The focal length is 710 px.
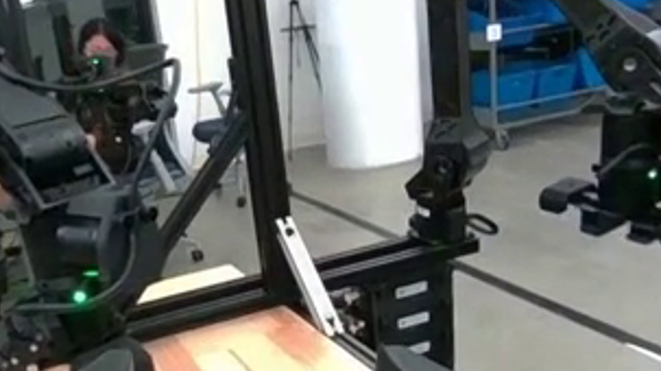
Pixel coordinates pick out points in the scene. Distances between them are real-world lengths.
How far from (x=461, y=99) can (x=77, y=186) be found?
499 millimetres

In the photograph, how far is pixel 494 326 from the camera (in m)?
2.760

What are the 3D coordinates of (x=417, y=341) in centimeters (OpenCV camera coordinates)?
(11.0, 20.6, 94.6)

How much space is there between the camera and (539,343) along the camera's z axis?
260.3 cm

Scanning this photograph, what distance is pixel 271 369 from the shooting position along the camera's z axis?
0.694 metres

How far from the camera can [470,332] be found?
2.729 metres

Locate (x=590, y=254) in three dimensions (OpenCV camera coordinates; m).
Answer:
(1.128, 0.319, 3.388)

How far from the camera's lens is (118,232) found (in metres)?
0.519

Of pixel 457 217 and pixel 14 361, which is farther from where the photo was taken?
pixel 457 217

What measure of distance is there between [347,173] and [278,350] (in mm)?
4206

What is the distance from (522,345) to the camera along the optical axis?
259.1cm

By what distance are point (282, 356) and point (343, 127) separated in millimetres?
4320

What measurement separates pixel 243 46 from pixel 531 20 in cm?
505.5

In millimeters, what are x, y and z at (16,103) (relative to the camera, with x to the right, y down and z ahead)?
(-251, -67, 538)

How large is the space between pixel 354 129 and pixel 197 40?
1.222m

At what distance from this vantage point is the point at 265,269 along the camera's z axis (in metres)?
0.853

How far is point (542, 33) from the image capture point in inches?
221.21

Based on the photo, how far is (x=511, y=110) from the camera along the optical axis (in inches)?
218.85

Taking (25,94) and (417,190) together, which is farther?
(417,190)

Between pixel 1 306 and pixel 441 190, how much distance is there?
0.554m
